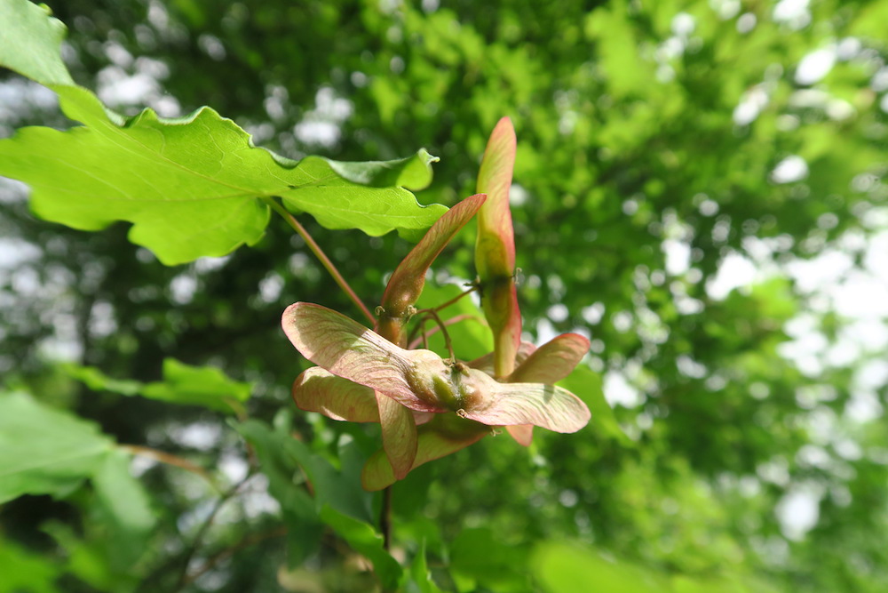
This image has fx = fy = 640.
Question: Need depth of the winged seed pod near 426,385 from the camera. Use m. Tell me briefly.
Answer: Roughly 0.106 meters from the viewpoint.

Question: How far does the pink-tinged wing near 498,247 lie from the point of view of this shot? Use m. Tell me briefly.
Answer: 0.121 meters, roughly.

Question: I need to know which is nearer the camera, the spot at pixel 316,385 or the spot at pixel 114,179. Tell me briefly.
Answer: The spot at pixel 316,385, by the look of it.

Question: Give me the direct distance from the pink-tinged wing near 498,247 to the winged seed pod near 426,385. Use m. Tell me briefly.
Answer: 0.031 meters

